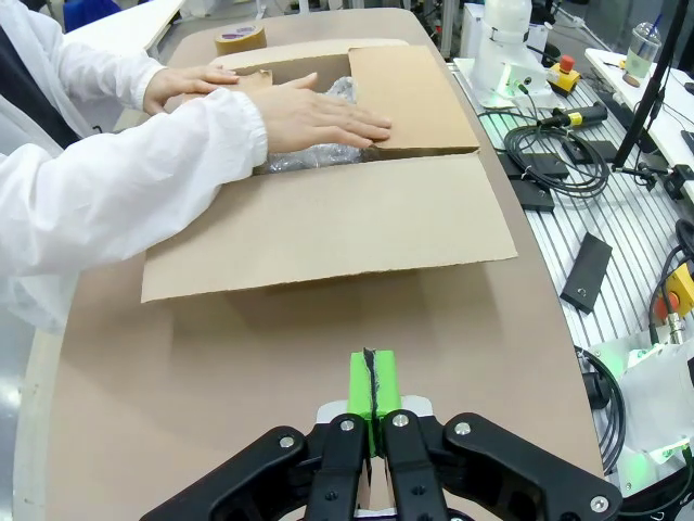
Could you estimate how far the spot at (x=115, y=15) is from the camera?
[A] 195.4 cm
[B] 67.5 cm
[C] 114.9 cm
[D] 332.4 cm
C
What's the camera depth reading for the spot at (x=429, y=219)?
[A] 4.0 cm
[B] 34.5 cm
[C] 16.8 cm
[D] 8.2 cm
B
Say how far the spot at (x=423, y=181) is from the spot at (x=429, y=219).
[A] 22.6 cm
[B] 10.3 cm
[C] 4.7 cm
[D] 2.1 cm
C
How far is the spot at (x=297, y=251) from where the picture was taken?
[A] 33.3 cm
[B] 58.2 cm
A
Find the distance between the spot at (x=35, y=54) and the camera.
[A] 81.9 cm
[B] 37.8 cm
B
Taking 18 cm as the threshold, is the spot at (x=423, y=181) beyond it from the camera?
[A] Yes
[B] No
A
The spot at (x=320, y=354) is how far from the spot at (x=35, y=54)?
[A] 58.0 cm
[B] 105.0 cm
A
